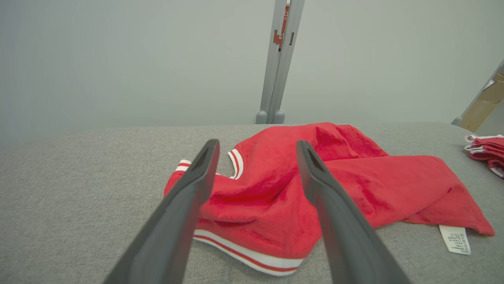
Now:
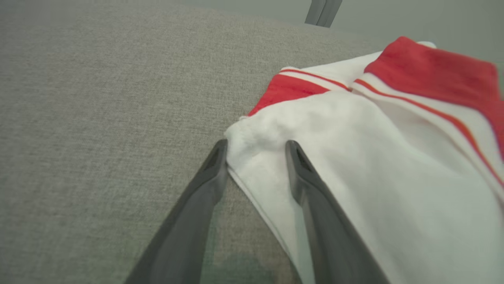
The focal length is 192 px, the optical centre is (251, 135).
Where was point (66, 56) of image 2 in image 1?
[105, 195]
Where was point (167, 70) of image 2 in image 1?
hidden
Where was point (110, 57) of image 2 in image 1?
[135, 190]
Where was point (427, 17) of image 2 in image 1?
[344, 92]
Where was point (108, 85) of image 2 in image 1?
[140, 212]
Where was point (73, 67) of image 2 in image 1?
[113, 203]
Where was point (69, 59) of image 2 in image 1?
[108, 197]
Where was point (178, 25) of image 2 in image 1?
[174, 154]
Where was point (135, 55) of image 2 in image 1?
[152, 185]
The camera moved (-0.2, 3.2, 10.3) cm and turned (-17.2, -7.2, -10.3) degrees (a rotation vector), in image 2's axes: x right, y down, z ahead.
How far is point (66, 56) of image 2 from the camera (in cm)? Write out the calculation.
Match in image 1: (105, 195)
Lens distortion: too large to triangulate
Estimated depth ≈ 14.0 cm
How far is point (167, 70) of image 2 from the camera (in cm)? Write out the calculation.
Match in image 1: hidden, so can't triangulate
Estimated depth ≈ 14.3 cm
